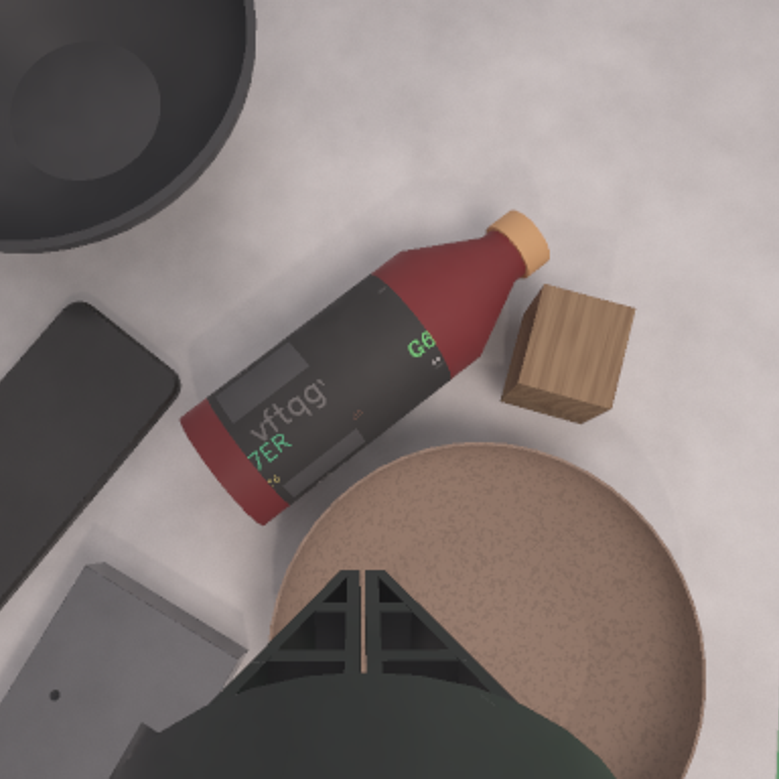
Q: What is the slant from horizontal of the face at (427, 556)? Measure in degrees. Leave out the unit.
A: 0
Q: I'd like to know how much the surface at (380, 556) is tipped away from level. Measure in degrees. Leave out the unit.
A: 23
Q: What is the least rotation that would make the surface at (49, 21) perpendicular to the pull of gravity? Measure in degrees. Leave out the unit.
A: 32
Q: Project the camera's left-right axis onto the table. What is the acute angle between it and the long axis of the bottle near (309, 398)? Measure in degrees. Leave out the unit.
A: 38
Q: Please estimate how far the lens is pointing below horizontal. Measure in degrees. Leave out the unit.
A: 80
